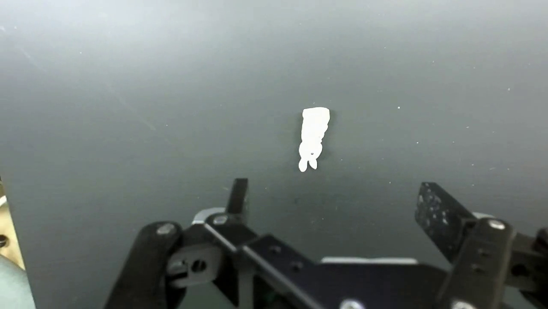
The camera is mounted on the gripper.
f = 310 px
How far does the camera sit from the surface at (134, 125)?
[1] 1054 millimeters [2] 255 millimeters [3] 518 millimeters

3

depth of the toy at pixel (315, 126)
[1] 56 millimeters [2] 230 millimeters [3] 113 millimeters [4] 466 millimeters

4

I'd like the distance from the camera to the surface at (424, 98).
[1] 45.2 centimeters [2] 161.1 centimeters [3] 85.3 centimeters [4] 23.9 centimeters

1

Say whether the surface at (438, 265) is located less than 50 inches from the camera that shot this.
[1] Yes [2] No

1

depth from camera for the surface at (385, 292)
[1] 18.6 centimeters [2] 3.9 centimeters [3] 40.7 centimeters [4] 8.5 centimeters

4

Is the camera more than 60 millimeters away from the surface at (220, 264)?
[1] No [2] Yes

2

